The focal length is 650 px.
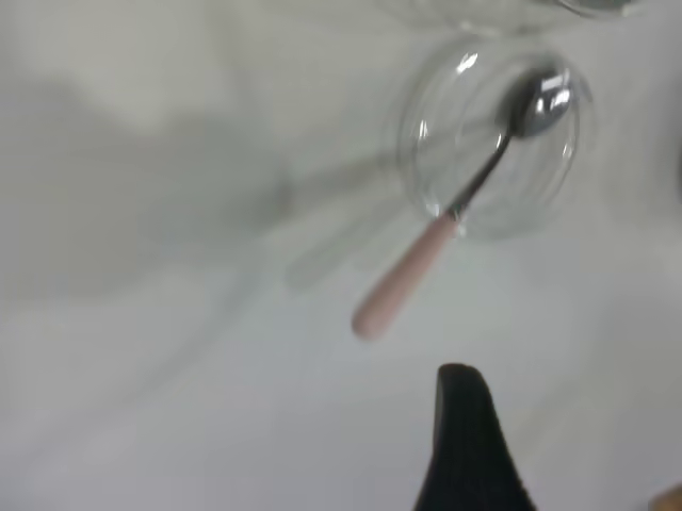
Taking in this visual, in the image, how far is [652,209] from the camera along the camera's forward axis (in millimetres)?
353

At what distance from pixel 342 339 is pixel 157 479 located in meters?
0.10

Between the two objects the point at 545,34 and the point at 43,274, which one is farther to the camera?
the point at 545,34

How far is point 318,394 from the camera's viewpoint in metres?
0.29

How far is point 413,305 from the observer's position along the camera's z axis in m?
0.30

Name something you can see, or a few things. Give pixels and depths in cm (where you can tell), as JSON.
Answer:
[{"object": "lid", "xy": [490, 144], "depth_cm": 28.8}, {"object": "spoon", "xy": [448, 229]}]

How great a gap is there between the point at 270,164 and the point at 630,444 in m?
0.31

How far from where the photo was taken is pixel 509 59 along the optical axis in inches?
11.01

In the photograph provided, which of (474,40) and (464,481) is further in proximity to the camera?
(474,40)

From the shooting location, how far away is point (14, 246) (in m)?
0.21

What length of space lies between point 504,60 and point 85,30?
0.17 m

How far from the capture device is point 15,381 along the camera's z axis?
0.758 feet

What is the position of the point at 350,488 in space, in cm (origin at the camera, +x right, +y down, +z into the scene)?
(0.1, 11.0, 32.0)

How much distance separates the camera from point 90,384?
244 millimetres

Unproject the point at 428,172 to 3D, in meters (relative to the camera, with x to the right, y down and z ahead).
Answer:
(0.034, -0.039, 0.279)

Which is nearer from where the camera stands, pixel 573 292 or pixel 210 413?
pixel 210 413

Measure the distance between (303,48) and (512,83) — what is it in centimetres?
9.9

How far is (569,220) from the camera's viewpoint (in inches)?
12.90
